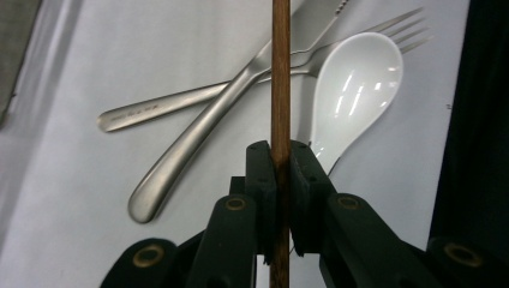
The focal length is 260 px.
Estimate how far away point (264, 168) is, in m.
0.087
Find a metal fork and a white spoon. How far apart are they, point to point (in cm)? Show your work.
Metal fork: pixel (126, 117), depth ≈ 15.6 cm
White spoon: pixel (361, 72), depth ≈ 14.2 cm
Offset in the image plane ≈ 13.7 cm
Depth offset = 15.6 − 14.2 = 1.4 cm
Total distance = √(offset in the image plane² + depth offset²) = √(13.7² + 1.4²) = 13.8 cm
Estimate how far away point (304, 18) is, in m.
0.146
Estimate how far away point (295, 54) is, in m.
0.151
